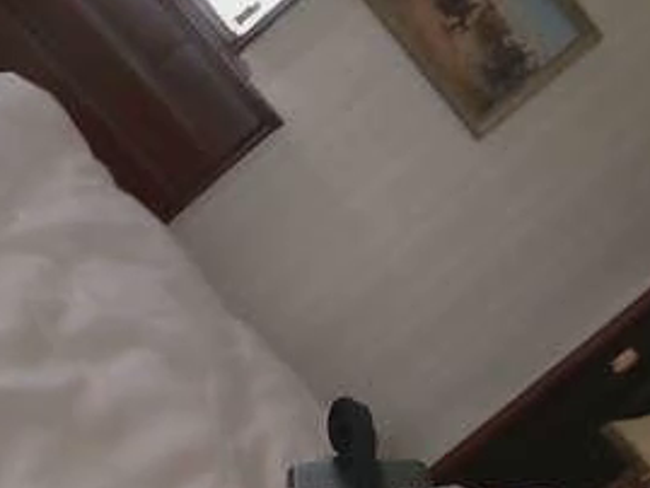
Give me the range from the camera to point 312,283.
A. 1.8 meters
B. 3.7 meters
=> B.
Between point 341,252 and point 508,411, what's the distance?
A. 0.2 meters
B. 0.3 meters
C. 0.5 meters
D. 0.9 meters
=> D.
How far is point 221,155 from point 515,88?
A. 1.2 meters
B. 0.7 meters
=> A.
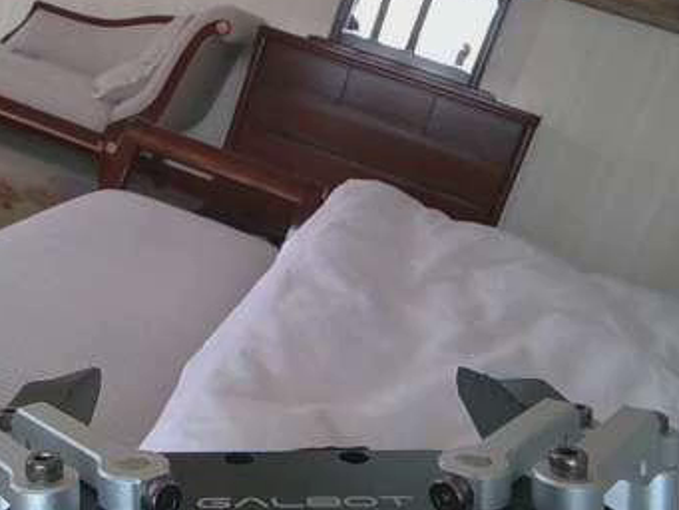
Give me the range from the camera to point 624,158.
A. 3.6 meters
B. 7.6 meters
=> A.
Between point 608,254 and point 42,104, what's the distance?
A. 0.5 meters
B. 1.5 meters
C. 0.9 meters
D. 2.5 meters
=> D.
How far is point 198,259 from point 353,64?
A. 0.3 meters
B. 1.0 meters
C. 1.9 meters
D. 0.5 meters
=> C.
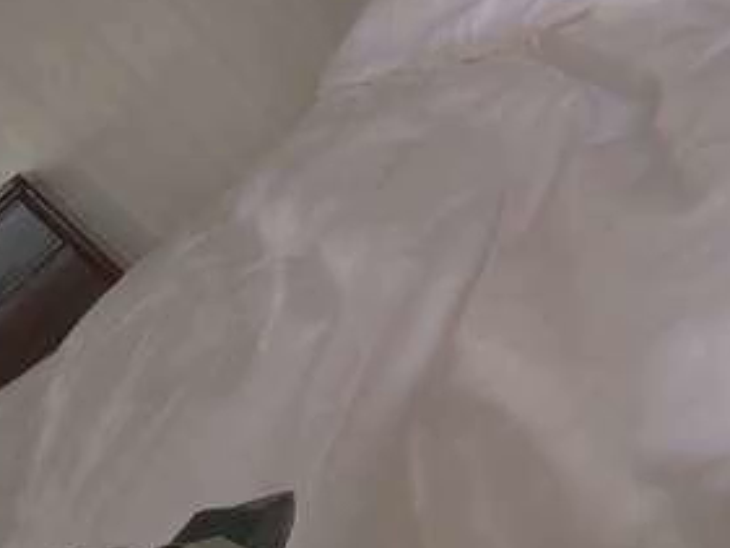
Give me the range from the camera to point 302,497.
A. 1.1 meters
B. 0.7 meters
C. 0.4 meters
=> C.
Between point 705,297 and point 653,3, what's the distance?
A. 0.4 meters
B. 0.8 meters
=> A.
How far is point 707,505 from point 279,460?
A. 0.2 meters
B. 0.3 meters
=> B.
